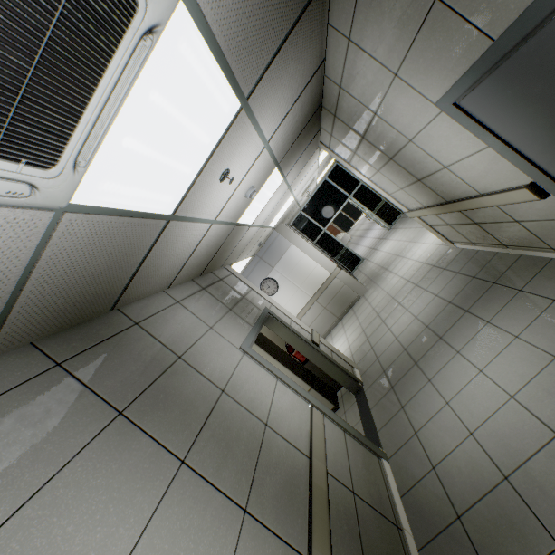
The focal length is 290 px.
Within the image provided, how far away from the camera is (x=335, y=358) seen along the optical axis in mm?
5424

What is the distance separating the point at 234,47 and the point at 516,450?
11.4ft

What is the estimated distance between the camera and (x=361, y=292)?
8.70 meters

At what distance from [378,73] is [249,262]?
649 centimetres

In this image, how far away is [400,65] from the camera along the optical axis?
2.29m

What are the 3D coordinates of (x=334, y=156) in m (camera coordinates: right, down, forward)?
(1.11, -2.36, 5.65)

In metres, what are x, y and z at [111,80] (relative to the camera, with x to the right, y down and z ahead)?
(-0.59, -0.70, 1.02)

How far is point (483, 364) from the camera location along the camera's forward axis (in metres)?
3.17

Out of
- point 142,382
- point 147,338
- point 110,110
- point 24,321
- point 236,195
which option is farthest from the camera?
point 236,195

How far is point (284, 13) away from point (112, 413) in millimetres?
2645

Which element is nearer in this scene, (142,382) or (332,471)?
(142,382)

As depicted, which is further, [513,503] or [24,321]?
[513,503]

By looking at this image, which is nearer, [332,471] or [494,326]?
[332,471]

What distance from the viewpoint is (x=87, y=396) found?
1.73 m

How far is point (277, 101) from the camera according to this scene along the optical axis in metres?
2.56

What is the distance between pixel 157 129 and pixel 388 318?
565 cm

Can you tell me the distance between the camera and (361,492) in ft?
8.72

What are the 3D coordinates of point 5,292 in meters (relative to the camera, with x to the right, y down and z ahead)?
(-1.26, 0.07, 1.32)

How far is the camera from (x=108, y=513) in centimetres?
133

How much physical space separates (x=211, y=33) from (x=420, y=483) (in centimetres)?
390

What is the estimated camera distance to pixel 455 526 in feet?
7.64

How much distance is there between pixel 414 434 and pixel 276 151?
146 inches

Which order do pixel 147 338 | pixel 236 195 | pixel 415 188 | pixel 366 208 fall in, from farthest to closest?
pixel 366 208
pixel 415 188
pixel 236 195
pixel 147 338
